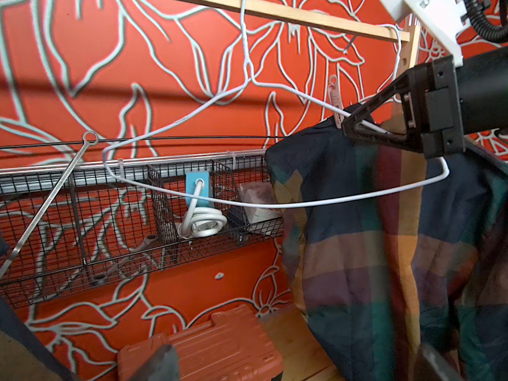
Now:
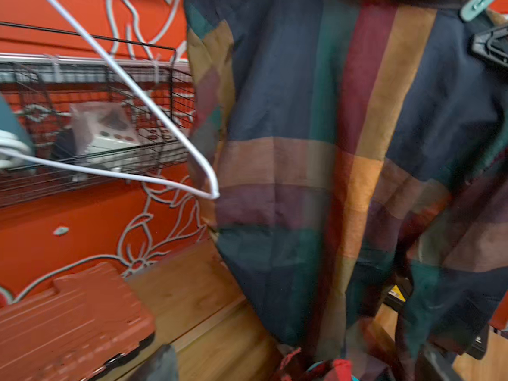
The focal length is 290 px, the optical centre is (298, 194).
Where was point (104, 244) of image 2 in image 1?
[244, 289]
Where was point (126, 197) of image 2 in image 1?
[262, 251]
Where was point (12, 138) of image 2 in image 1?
[220, 213]
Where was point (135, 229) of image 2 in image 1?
[266, 278]
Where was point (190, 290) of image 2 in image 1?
[308, 340]
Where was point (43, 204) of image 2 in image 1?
[212, 255]
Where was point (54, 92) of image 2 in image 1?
[231, 175]
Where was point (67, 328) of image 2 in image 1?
[222, 355]
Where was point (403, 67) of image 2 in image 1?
moved
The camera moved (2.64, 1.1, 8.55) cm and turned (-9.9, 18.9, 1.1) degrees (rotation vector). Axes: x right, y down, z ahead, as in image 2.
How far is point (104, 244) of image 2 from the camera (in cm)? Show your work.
Same point in image 1: (244, 289)
Lens distortion: small, but non-square pixels can throw off triangulation
Estimated depth ≈ 57.1 cm
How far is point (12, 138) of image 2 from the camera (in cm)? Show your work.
Same point in image 1: (220, 213)
Lens distortion: small
Corrected for the turn = (220, 213) rotated by (9.9, -18.9, -1.1) degrees = (102, 164)
Disparity in x = 102 - 12 = 90 px
Pixels from centre = 102 - 298 = -196 px
Depth = (focal length · move right - pixels from centre · move ahead) / disparity = (290 · 2.64 - (-196) · 8.55) / 90 = (765.6 - (-1675.8)) / 90 = 2441.4 / 90 = 27.1 cm
